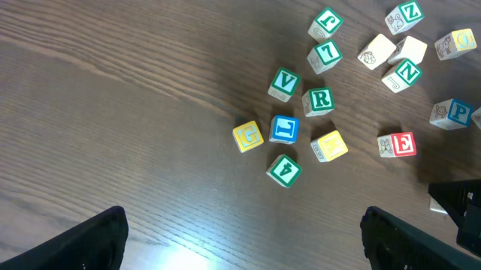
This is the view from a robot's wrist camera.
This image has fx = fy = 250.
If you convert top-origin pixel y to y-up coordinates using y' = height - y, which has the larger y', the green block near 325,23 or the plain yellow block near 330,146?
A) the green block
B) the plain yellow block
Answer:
A) the green block
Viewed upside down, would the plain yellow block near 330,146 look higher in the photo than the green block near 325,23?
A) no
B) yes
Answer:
B) yes
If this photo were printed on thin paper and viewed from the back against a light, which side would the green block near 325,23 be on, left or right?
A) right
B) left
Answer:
B) left
